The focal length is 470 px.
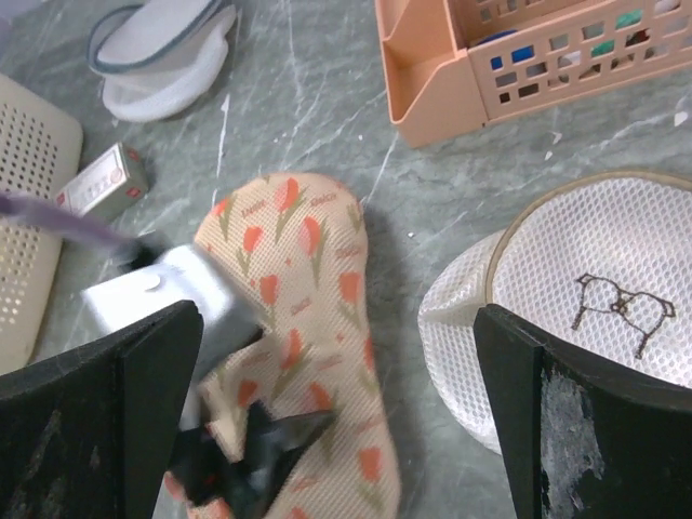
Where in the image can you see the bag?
[304,270]

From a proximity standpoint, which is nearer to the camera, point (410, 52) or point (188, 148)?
point (410, 52)

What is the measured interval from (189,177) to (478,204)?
0.310 metres

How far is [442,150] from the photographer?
1.259 ft

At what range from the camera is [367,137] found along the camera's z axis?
41.9cm

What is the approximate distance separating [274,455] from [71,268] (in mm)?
447

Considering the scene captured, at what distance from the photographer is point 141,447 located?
10.9 centimetres

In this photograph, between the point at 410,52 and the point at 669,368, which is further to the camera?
the point at 410,52

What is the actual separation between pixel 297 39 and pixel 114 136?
0.876ft

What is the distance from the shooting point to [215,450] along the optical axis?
0.239 metres

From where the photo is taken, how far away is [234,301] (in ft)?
0.578

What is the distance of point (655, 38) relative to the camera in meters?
0.293

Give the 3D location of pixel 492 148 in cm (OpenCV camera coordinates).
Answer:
(11.5, -8.7, 36.5)

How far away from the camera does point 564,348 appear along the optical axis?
0.329 ft

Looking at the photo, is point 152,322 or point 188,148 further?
point 188,148

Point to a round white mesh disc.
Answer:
(646, 292)

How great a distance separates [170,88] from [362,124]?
0.225m

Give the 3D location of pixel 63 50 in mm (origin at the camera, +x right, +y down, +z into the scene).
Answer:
(-421, -311, 697)

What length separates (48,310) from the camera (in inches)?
21.54
